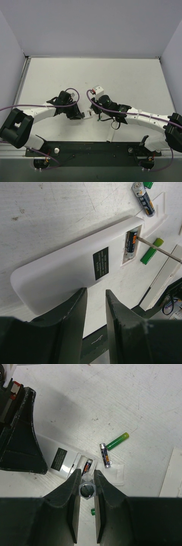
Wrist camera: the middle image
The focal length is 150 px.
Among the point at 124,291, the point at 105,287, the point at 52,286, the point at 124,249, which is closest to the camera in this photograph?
the point at 52,286

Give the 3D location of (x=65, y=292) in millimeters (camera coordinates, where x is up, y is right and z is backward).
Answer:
(-17, -22, -134)

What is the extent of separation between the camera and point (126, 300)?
27.9cm

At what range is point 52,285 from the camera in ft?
0.393

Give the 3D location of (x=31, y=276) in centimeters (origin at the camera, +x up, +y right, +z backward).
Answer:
(-0.2, -4.2, -10.7)

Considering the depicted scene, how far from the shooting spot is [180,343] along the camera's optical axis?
29 millimetres

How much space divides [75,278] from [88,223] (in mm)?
49

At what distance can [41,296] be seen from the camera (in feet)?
0.393

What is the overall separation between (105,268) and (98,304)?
88 millimetres

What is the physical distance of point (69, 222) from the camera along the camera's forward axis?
0.119m

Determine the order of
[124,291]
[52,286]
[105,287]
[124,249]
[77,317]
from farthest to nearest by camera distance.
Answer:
[124,291]
[105,287]
[124,249]
[52,286]
[77,317]

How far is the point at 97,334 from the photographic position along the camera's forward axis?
0.942ft

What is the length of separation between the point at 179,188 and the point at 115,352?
8.05 inches

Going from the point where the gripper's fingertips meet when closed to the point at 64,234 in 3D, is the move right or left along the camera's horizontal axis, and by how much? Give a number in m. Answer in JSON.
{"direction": "left", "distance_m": 0.026}

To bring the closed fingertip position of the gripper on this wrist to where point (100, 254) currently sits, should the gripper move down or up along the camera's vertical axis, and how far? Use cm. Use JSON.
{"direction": "up", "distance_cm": 3.5}

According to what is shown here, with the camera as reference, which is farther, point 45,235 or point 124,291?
point 124,291

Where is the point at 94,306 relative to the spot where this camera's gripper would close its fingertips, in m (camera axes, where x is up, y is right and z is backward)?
(-0.030, 0.000, -0.069)

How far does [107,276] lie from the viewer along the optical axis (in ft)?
0.529

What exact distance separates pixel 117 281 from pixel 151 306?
0.157 m

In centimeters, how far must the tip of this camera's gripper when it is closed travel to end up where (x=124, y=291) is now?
11.3

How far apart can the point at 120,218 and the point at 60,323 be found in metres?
0.121

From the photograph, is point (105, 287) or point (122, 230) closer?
point (122, 230)

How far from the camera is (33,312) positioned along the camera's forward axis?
126 millimetres

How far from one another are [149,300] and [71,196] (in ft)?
0.886

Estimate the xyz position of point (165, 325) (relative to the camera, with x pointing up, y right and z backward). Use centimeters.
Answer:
(-1.1, 1.6, -3.2)

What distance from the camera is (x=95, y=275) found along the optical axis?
14.8 centimetres

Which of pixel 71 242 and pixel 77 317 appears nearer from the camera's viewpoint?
pixel 77 317
